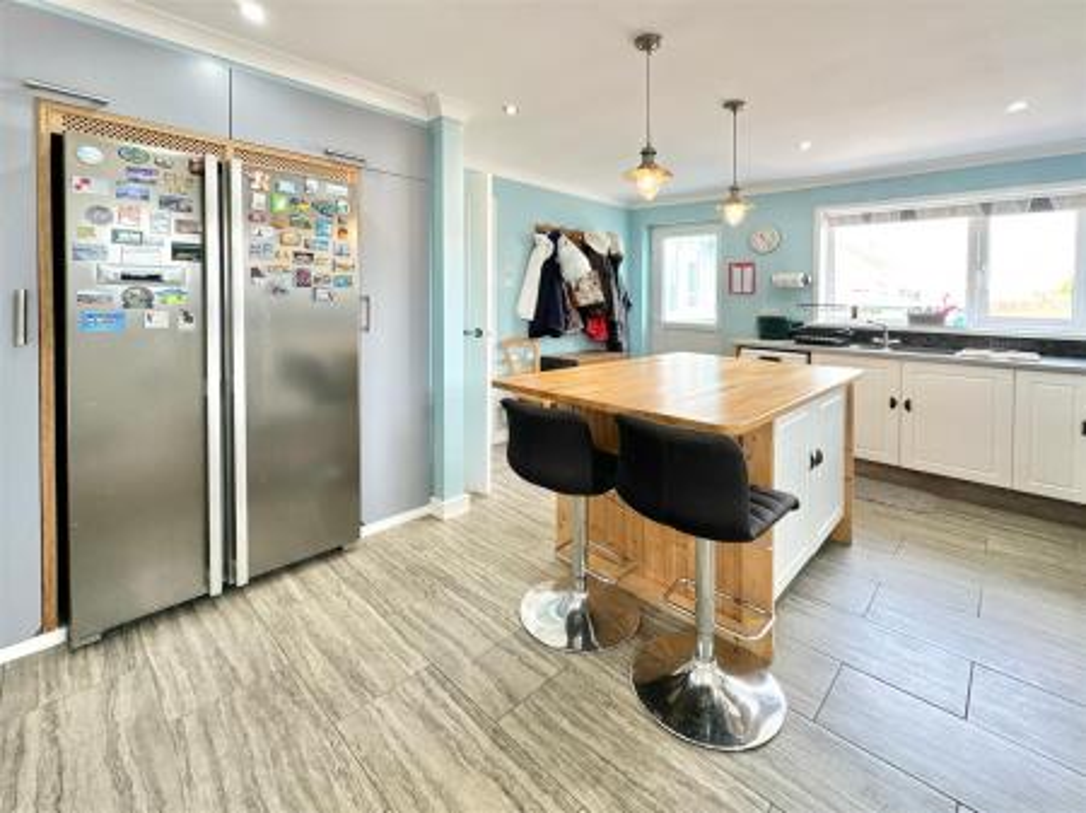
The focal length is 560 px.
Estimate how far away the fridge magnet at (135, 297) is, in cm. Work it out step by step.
Edge pixels: (120, 297), (154, 297)
Physical size ≈ 12.5 cm
Size in pixels = 154 − 120 = 34 px
Depth = focal length × physical size / size in pixels = 560 × 12.5 / 34 = 205.9 cm
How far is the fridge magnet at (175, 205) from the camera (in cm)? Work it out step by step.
Edge pixels: (158, 201), (193, 206)
Physical size ≈ 13.7 cm
Size in pixels = √((193 − 158)² + (206 − 201)²) = 35 px
Depth = focal length × physical size / size in pixels = 560 × 13.7 / 35 = 219.2 cm
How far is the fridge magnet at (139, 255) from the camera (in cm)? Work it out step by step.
Edge pixels: (122, 252), (162, 252)
Physical size ≈ 15.1 cm
Size in pixels = 162 − 122 = 40 px
Depth = focal length × physical size / size in pixels = 560 × 15.1 / 40 = 211.4 cm
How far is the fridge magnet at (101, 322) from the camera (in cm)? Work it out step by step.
Edge pixels: (76, 321), (125, 321)
Physical size ≈ 17.3 cm
Size in pixels = 125 − 76 = 49 px
Depth = focal length × physical size / size in pixels = 560 × 17.3 / 49 = 197.7 cm
